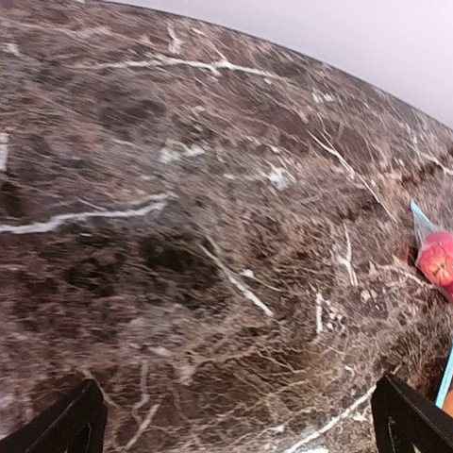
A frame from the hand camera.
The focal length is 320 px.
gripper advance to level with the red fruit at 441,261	23.5 centimetres.
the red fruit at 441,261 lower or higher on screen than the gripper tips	Higher.
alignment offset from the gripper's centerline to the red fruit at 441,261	25.4 centimetres right / 9.0 centimetres down.
